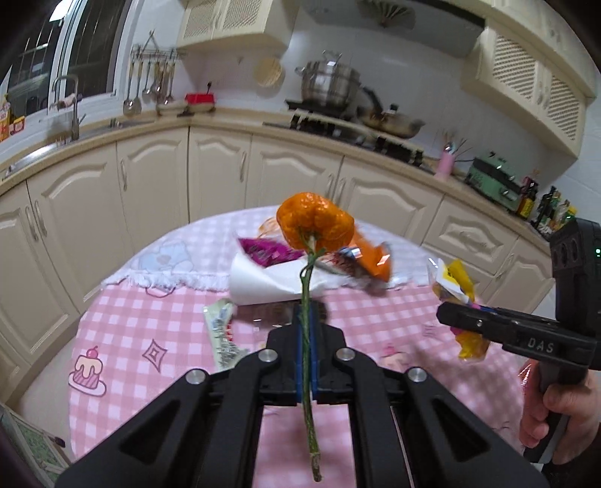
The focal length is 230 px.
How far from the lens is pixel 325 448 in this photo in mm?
130

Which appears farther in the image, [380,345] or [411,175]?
[411,175]

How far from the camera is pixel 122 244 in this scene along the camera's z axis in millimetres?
855

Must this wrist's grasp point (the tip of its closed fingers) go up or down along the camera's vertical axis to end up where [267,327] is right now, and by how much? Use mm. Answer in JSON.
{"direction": "down", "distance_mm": 41}

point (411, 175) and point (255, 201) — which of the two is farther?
point (255, 201)

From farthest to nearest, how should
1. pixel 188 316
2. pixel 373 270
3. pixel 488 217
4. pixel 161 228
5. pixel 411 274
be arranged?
pixel 161 228 → pixel 488 217 → pixel 411 274 → pixel 373 270 → pixel 188 316

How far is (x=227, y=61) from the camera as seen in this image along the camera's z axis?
1.218 m

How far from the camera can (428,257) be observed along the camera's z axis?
391mm

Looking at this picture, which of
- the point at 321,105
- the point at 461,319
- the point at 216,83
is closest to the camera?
the point at 461,319

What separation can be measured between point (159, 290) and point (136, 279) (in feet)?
0.120

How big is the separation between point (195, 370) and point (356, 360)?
5.7 centimetres

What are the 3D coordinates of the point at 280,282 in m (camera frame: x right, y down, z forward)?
(-0.020, 0.027, 0.204)

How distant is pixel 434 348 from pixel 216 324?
24.3 cm

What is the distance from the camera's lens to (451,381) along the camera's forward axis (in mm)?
186

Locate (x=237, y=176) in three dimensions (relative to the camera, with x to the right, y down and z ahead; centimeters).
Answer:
(-30.4, -35.0, 102.0)

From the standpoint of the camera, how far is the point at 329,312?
0.819 feet

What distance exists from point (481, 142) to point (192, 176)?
5.481 feet

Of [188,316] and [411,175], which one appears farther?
[411,175]

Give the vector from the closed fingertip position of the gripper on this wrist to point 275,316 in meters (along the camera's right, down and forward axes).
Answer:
(-0.028, 0.032, 0.101)

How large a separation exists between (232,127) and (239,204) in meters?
0.379

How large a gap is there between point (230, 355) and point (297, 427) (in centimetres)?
8.2

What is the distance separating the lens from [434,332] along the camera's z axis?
0.246m

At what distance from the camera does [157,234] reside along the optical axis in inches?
42.30

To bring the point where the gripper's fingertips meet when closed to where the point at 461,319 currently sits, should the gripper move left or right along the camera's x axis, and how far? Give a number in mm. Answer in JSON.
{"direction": "right", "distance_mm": 122}

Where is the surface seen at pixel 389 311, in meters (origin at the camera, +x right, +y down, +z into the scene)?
(0.108, 0.075, 0.267)

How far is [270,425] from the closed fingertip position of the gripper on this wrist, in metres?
0.103

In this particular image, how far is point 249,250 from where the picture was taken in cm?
26.3
